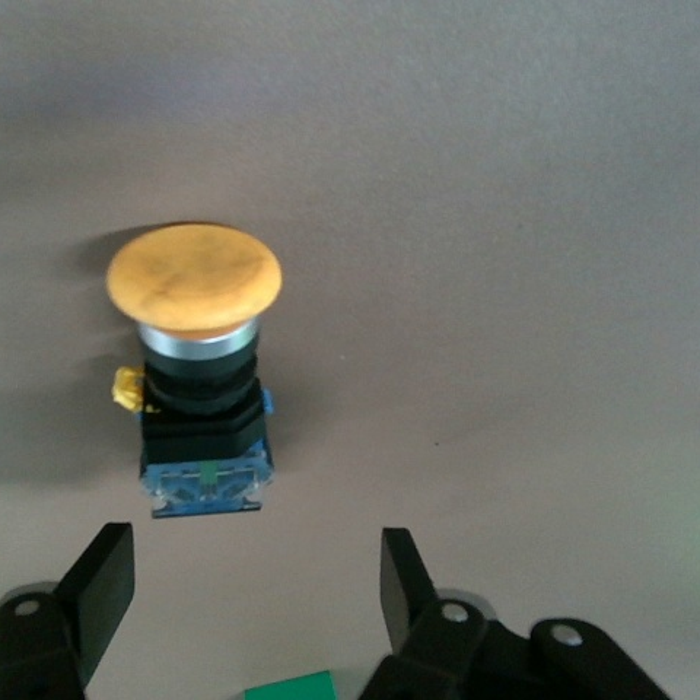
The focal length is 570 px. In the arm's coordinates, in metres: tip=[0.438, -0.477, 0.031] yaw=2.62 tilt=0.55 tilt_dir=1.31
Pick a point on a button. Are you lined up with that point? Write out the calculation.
Button: pixel (196, 366)
Going straight down, the gripper lands at: (243, 469)
Offset right in the image ≈ -0.009 m
Offset up in the image ≈ 0.068 m
Image right, in the arm's axes = (cos(yaw), sin(yaw)) = (cos(2.62), sin(2.62)) = (-0.867, 0.498)
Image up, in the arm's axes = (-sin(yaw), cos(yaw)) = (-0.498, -0.867)
Move = offset right * image right + offset up * image up = -0.009 * (-0.867, 0.498) + 0.068 * (-0.498, -0.867) = (-0.026, -0.063) m
New position = tip + move = (0.438, -0.477) + (-0.026, -0.063) = (0.412, -0.540) m
Distance to move = sqrt((-0.026)^2 + (-0.063)^2) = 0.068 m
Lined up (within 0.02 m)? 0.068 >= 0.02, so no
